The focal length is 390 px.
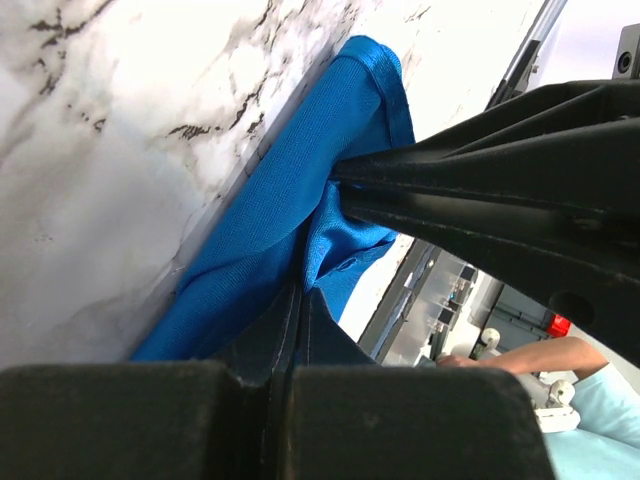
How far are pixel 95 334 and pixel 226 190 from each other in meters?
0.045

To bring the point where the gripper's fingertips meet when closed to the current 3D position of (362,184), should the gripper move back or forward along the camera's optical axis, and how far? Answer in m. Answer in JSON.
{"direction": "back", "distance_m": 0.023}

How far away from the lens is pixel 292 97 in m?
0.109

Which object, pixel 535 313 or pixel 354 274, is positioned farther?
pixel 535 313

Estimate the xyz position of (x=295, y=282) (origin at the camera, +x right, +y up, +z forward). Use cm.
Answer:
(-0.9, -1.3, 13.7)

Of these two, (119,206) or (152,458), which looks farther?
(119,206)

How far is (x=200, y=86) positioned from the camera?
81mm

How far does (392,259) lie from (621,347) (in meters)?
0.205

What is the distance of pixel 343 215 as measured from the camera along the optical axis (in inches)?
5.28

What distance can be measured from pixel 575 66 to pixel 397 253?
1.915 ft

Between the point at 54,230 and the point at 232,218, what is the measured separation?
4.1 cm

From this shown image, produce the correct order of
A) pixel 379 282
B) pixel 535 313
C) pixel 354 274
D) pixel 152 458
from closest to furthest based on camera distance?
pixel 152 458
pixel 354 274
pixel 379 282
pixel 535 313

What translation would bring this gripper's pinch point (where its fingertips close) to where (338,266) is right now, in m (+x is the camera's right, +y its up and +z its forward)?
(0.012, 0.011, -0.002)

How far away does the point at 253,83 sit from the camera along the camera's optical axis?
0.093m

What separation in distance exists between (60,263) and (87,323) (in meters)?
0.017

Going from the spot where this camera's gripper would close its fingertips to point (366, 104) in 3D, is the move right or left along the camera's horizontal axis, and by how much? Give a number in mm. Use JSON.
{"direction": "right", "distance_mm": 20}

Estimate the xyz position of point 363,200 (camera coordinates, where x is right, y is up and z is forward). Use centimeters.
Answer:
(1.3, 1.4, 12.9)

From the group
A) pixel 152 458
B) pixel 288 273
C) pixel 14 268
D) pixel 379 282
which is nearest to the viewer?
pixel 152 458

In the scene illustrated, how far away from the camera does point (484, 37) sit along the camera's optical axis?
0.258 m

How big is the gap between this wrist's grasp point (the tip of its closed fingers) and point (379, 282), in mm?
141

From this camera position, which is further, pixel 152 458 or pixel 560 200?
pixel 560 200

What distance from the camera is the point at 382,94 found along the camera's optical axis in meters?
0.121

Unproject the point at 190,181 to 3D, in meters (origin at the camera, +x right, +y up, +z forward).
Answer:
(-0.030, 0.014, 0.089)

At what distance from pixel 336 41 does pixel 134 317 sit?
0.094m

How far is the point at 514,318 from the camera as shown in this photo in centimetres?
221.4

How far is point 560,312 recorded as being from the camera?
91mm

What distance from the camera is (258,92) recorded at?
3.78 inches
